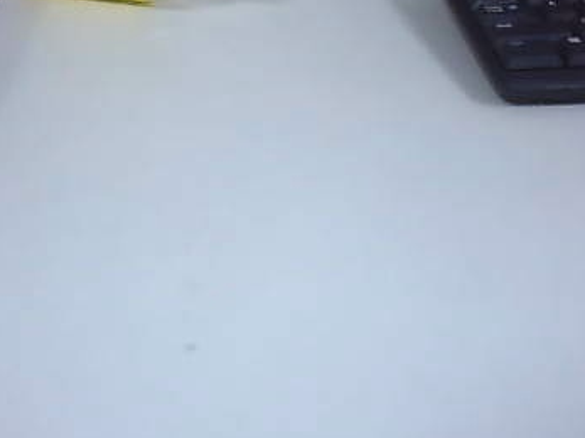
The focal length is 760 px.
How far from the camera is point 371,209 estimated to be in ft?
0.97

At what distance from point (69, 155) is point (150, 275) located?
94mm

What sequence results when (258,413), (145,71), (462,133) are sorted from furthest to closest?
(145,71)
(462,133)
(258,413)

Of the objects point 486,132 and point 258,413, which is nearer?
point 258,413

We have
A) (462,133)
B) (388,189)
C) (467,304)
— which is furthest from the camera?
(462,133)

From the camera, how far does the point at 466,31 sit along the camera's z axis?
0.40 metres

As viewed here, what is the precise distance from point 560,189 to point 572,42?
100 millimetres

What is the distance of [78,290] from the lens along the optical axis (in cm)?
25.6

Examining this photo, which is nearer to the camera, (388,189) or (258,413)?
(258,413)

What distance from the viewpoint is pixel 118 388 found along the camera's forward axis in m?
0.22

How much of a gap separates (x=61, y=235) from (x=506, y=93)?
0.690ft

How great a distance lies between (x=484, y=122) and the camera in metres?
0.35

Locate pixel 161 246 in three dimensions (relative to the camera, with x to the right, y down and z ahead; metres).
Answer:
(-0.047, 0.010, 0.276)

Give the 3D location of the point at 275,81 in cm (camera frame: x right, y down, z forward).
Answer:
(-0.8, -6.9, 39.1)

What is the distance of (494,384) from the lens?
220mm

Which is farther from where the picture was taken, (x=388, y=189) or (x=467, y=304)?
(x=388, y=189)

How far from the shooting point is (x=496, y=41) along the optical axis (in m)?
0.37

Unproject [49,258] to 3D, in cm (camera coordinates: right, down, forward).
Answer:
(-8.5, 1.4, 27.0)

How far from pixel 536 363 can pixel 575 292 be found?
39 mm

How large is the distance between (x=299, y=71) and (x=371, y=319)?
0.630 ft

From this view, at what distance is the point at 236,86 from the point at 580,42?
0.17 meters

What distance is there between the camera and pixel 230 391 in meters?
0.22

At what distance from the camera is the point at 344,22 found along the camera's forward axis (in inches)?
18.01
